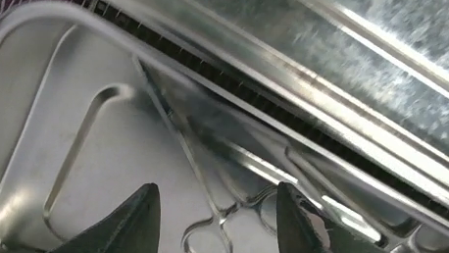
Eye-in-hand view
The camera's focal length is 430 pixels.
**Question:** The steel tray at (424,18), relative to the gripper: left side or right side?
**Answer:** right

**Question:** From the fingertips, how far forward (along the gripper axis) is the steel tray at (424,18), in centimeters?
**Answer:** 6.4 cm

